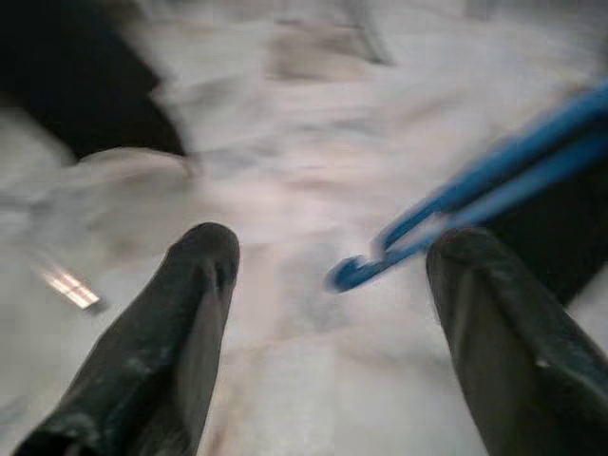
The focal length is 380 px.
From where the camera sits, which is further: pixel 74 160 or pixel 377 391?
pixel 74 160

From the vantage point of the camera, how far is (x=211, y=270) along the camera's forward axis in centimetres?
7.6

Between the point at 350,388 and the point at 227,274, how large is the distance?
74.9cm

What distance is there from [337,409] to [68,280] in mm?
649

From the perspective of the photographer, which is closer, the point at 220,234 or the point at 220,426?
the point at 220,234

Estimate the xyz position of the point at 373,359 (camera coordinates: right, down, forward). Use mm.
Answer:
(144, 265, 780)

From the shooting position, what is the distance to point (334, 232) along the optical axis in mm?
883

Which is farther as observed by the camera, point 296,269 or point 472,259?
point 296,269

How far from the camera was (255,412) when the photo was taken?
76.2 cm

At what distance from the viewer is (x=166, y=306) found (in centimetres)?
6.2

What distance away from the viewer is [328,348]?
792 mm

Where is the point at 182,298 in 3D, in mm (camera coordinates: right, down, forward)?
(-20, 12, 64)

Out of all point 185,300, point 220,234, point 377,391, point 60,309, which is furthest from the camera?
point 60,309

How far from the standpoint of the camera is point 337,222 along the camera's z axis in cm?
89.0

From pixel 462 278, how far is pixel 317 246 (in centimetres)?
79.8

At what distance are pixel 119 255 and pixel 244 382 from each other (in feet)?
1.484

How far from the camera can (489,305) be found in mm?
69

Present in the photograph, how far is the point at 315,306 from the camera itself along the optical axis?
82.5cm

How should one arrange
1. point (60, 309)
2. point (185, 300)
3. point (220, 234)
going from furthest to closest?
point (60, 309) > point (220, 234) > point (185, 300)

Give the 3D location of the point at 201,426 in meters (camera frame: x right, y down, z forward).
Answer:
(-0.021, 0.041, 0.078)

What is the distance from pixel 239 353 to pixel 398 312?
34.8cm

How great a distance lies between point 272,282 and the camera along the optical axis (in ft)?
2.823
